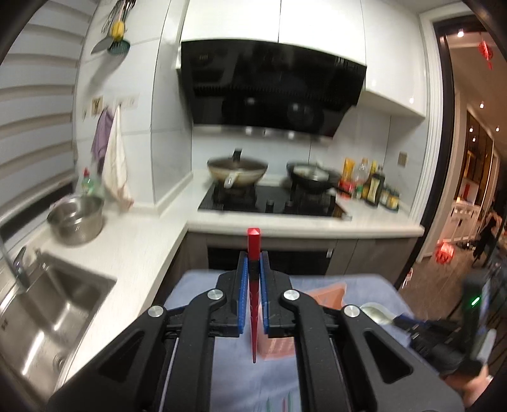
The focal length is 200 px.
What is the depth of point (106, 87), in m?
0.53
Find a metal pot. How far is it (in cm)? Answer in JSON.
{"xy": [236, 172], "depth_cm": 90.3}
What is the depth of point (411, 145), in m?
0.96
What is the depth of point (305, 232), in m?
0.81
